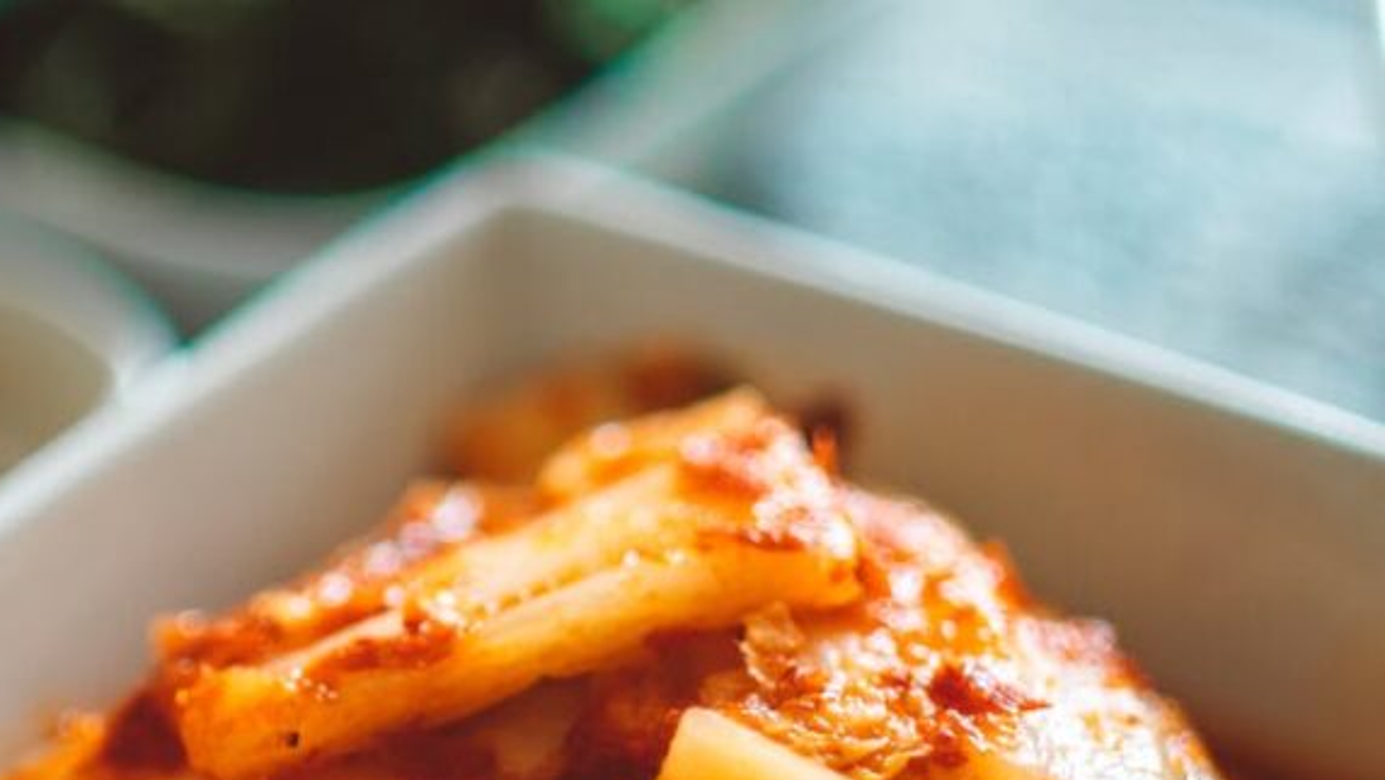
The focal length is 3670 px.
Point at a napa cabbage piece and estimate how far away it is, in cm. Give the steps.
Position in the image: (553, 589)
Opposite edges: (190, 749), (824, 473)
Size in pixels = √((824 - 190)² + (749 - 473)²) = 691 px
Real size ≈ 4.0 cm
Depth = focal length · real size / size in pixels = 3670 · 4.0 / 691 = 21.2 cm
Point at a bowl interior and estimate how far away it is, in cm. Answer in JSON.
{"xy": [361, 422], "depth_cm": 26.3}
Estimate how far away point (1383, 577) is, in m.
0.231
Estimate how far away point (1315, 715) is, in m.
0.234
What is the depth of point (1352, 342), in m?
0.301
